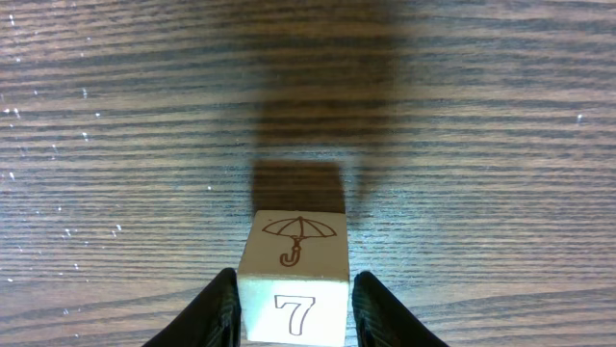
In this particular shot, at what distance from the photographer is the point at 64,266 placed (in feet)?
0.429

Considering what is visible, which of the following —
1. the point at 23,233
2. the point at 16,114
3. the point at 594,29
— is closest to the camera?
the point at 594,29

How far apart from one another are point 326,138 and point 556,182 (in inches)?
2.88

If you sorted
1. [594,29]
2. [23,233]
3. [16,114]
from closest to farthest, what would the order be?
[594,29] < [16,114] < [23,233]

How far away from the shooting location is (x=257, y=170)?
10.1 centimetres

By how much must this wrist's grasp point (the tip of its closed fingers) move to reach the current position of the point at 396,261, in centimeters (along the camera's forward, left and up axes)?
(2.2, -3.4, 0.1)

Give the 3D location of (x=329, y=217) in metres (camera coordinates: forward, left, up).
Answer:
(0.105, -0.008, -0.015)

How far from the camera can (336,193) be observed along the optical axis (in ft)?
0.340

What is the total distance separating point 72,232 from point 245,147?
0.082 m

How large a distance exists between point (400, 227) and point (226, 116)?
69mm

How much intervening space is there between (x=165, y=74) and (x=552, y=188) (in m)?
0.122

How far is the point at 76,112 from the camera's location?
0.313ft

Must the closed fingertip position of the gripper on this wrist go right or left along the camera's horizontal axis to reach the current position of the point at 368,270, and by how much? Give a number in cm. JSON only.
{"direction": "right", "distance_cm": 2.4}

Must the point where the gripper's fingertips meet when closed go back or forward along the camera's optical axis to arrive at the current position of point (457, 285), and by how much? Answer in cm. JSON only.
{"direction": "forward", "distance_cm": 2.6}

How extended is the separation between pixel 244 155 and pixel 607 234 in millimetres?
124

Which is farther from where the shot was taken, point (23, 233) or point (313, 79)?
point (23, 233)

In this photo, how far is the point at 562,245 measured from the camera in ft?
0.354

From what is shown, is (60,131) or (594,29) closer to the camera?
(594,29)

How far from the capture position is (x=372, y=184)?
0.101 m

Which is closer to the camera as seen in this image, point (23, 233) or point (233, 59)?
point (233, 59)

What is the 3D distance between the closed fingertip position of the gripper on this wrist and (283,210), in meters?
0.026

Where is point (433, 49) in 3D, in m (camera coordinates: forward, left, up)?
(0.080, -0.033, 0.032)

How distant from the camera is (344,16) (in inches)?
3.07

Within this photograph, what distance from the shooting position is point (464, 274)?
117 millimetres

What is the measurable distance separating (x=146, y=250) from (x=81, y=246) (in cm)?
2.7

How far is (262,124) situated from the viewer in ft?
0.307

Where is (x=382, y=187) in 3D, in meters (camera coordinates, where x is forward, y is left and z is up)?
(0.101, -0.025, -0.005)
